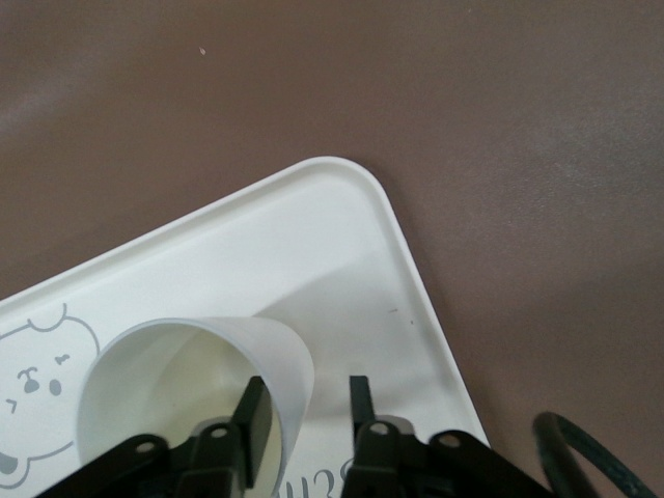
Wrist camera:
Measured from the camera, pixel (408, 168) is twenty centimetres away.
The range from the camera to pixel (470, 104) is twenty centimetres.
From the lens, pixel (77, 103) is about twenty-four centimetres away.
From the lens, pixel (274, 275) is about twenty-one centimetres away.
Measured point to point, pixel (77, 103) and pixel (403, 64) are nineteen centimetres apart.
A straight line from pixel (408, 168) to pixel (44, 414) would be twenty-five centimetres long.
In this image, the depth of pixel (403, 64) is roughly twenty-one centimetres.
